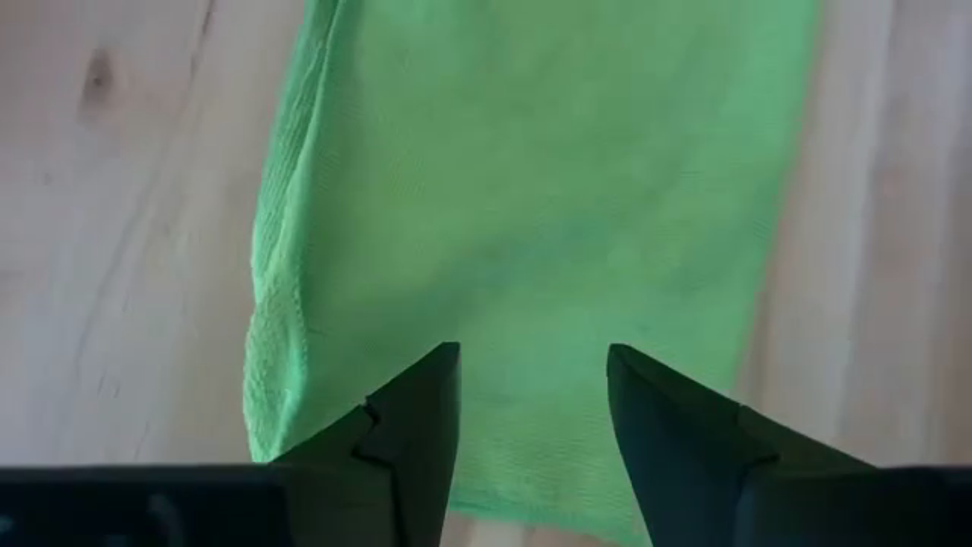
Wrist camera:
From the end effector fingertips to the green towel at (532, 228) it is 8.7 cm.
